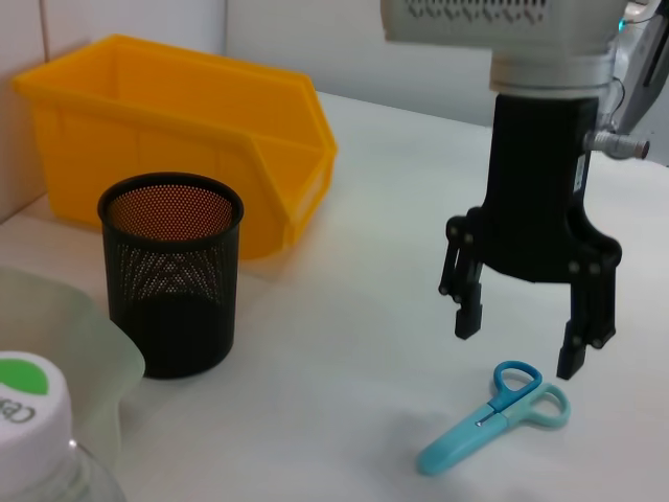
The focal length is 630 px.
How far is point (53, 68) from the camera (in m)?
0.50
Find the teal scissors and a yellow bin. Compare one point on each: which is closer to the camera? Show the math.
Teal scissors: at (491, 419), depth ~ 39.4 cm
Yellow bin: at (179, 126), depth ~ 44.4 cm
Depths: 39.4 < 44.4
Answer: teal scissors
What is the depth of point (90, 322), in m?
0.36
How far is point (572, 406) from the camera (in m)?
0.42
